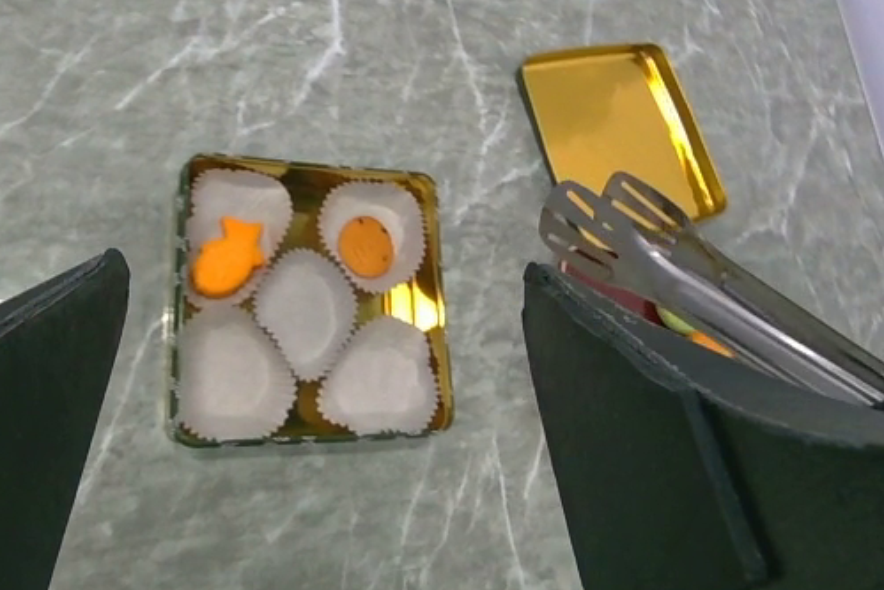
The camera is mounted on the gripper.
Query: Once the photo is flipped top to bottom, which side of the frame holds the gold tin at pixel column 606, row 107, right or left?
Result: right
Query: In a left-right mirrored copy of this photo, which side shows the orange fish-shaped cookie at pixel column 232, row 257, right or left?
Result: right
